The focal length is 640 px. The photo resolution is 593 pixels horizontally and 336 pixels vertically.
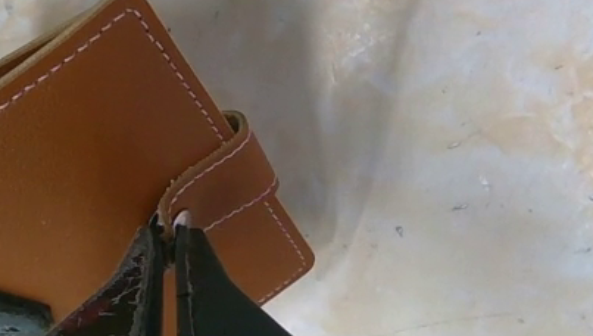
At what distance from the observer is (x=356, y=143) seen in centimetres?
18.6

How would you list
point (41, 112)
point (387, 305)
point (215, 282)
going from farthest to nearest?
1. point (387, 305)
2. point (41, 112)
3. point (215, 282)

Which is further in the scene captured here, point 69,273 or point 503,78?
point 503,78

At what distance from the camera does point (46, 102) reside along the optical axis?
0.128 meters

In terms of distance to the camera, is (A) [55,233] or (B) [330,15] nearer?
(A) [55,233]

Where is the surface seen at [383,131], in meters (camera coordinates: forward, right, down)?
(0.182, 0.023, -0.010)

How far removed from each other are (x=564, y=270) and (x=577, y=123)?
0.040 metres

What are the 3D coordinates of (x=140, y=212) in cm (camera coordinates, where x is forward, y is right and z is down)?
(15.0, -3.8, 1.1)

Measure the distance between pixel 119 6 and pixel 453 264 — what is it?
11.7 centimetres

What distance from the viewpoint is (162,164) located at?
0.148m

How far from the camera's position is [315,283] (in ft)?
0.664

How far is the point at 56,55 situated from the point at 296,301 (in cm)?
11.4

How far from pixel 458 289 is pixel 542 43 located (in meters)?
0.071

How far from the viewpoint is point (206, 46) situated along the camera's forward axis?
0.620 feet

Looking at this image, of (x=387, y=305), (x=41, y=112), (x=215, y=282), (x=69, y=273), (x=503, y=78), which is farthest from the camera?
(x=387, y=305)

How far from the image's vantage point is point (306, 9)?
0.178 m

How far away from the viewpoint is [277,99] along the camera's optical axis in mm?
188

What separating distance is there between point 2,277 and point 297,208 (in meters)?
0.089

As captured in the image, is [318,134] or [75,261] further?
[318,134]

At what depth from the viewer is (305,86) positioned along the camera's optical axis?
0.185m

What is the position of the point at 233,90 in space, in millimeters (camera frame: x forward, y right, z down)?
(191, -20, -23)

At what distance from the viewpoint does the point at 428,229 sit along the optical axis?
187mm
